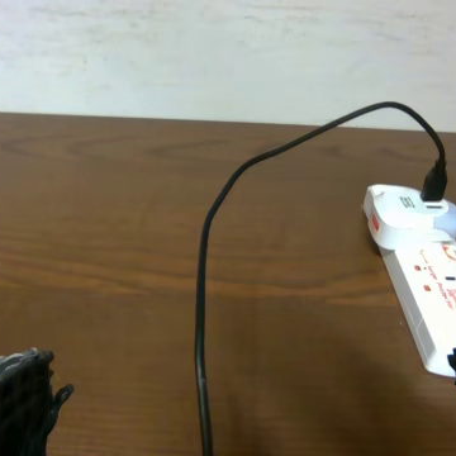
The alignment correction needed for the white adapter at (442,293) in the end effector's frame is 0.140 m right and 0.091 m down.
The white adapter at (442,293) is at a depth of 0.287 m.
